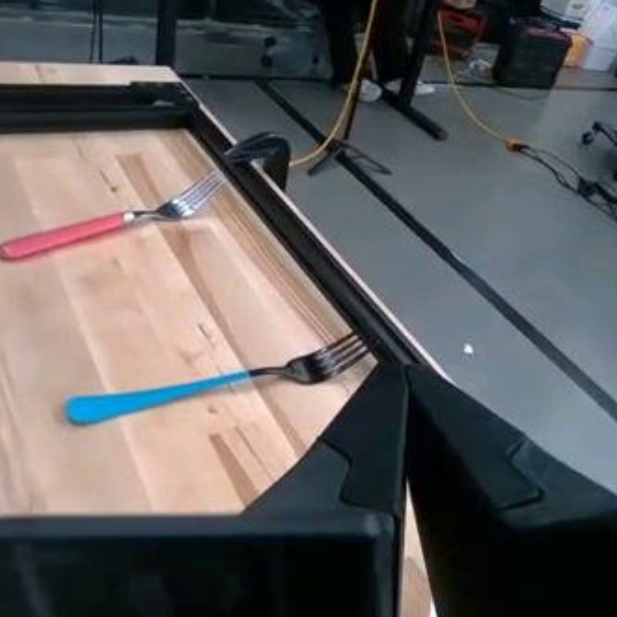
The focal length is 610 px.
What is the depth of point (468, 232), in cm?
257.2
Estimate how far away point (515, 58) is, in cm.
440.4
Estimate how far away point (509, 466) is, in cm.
6.7
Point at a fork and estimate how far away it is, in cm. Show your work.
Pixel: (317, 366)
Edges: (69, 419), (368, 350)
Span in the image = sqrt((368 - 69)**2 + (419 - 350)**2) = 307 px
Actual span ~ 20.2 cm
Distance = focal length * actual span / span in the image = 610 * 20.2 / 307 = 40.1 cm
